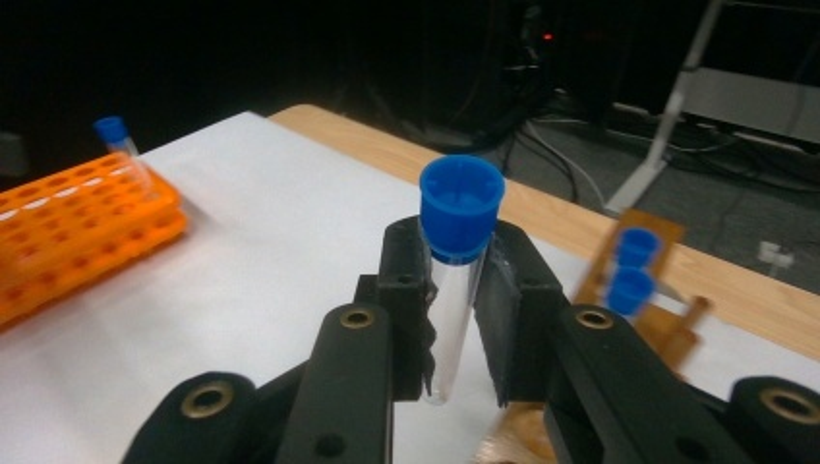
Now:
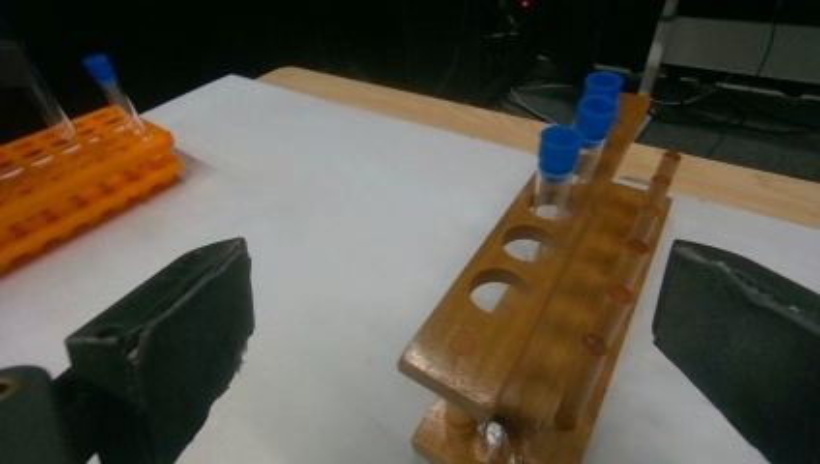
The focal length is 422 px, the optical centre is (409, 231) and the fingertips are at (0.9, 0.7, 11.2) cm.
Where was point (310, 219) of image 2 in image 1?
[314, 300]
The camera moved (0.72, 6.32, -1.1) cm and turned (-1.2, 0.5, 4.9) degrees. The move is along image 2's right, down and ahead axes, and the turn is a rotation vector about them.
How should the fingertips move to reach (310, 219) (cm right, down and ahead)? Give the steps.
Same point in image 1: (314, 300)
Lens distortion: small
Without the rotation = (314, 300) rotated by (1.2, -0.5, -4.9) degrees = (316, 299)
Parallax in y = 299 - 219 = 80 px
Pixels from centre = 299 - 231 = 68 px
Depth = (focal length * move down - pixels from centre * move ahead) / parallax = (422 * 6.32 - 68 * (-1.1)) / 80 = (2667.04 - (-74.8)) / 80 = 2741.84 / 80 = 34.3 cm
Right of the camera = (x - centre x) * depth / focal length = (310 - 409) * 34.3 / 422 = -8.0 cm
Down from the camera = (y - centre y) * depth / focal length = (219 - 231) * 34.3 / 422 = -1.0 cm
Offset = (right, down, depth) - fingertips = (-8.0, -1.0, 34.3) - (0.9, 0.7, 11.2) = (-8.9, -1.7, 23.1) cm
Would closing now pinch that exact spot? no
